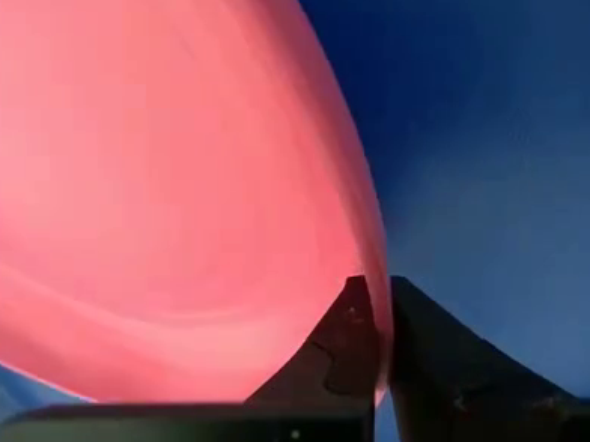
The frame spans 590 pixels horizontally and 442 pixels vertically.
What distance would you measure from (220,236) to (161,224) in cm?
2.0

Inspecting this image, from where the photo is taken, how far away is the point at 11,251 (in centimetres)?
18.0

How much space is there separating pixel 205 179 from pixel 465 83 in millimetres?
76

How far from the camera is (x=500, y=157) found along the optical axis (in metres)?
0.136

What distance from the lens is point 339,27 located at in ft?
0.440

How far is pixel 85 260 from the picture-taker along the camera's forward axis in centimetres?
17.0

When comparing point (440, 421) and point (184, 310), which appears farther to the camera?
point (184, 310)

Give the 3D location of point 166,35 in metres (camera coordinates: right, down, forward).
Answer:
(-0.031, -0.045, 0.122)

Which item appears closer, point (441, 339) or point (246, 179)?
point (441, 339)

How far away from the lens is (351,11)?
0.131 metres

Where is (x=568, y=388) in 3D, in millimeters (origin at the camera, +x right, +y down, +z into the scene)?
(96, 59, 163)

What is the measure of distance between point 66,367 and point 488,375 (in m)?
0.169

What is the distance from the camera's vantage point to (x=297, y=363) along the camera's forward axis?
0.066 m

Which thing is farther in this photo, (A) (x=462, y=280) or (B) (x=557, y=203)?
(A) (x=462, y=280)

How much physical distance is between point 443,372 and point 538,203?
0.094m

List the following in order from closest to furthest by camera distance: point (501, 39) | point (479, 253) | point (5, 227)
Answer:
point (501, 39) < point (479, 253) < point (5, 227)

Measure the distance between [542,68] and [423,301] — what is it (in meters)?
0.078

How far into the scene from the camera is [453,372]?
0.204ft

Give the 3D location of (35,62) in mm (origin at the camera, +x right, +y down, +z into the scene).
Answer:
(-70, -43, 138)

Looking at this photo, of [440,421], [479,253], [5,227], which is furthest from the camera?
[5,227]

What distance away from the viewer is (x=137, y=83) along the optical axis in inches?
5.15

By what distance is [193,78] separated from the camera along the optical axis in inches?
4.90

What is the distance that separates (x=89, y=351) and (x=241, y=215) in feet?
0.296
